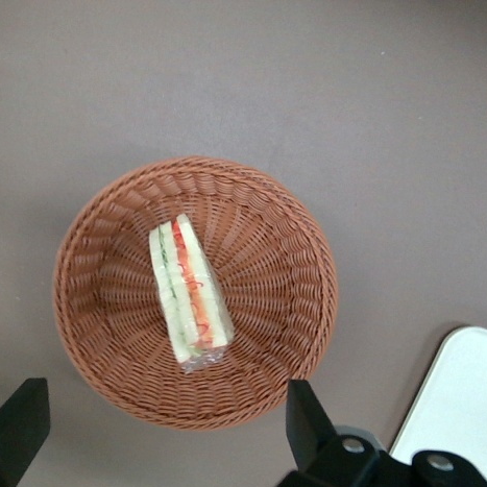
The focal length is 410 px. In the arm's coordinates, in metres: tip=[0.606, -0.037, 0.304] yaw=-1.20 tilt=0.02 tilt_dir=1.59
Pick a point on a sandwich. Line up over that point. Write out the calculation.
Sandwich: at (189, 293)
Where the gripper would land: (190, 275)
Gap right in the picture ≈ -0.001 m
Gap up in the picture ≈ -0.016 m
Picture right, in the arm's axes = (cos(yaw), sin(yaw)) = (cos(-1.20), sin(-1.20)) = (0.362, -0.932)
Picture up, in the arm's axes = (-sin(yaw), cos(yaw)) = (0.932, 0.362)
Move = gap right × picture right + gap up × picture up = -0.001 × (0.362, -0.932) + (-0.016) × (0.932, 0.362) = (-0.015, -0.005) m
Goal = tip + move = (0.606, -0.037) + (-0.015, -0.005) = (0.591, -0.042) m
Distance to move = √((-0.015)² + (-0.005)²) = 0.016 m
Lined up to begin with (within 0.02 m)? 0.016 < 0.02, so yes
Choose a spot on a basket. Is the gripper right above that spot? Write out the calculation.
Basket: at (282, 312)
Where the gripper would land: (190, 275)
Gap right in the picture ≈ 0.100 m
Gap up in the picture ≈ -0.060 m
Picture right, in the arm's axes = (cos(yaw), sin(yaw)) = (cos(-1.20), sin(-1.20)) = (0.362, -0.932)
Picture up, in the arm's axes = (-sin(yaw), cos(yaw)) = (0.932, 0.362)
Move = gap right × picture right + gap up × picture up = 0.100 × (0.362, -0.932) + (-0.060) × (0.932, 0.362) = (-0.020, -0.115) m
Goal = tip + move = (0.606, -0.037) + (-0.020, -0.115) = (0.586, -0.152) m
Distance to move = √((-0.020)² + (-0.115)²) = 0.117 m
Lined up (within 0.02 m)? 0.117 ≥ 0.02, so no
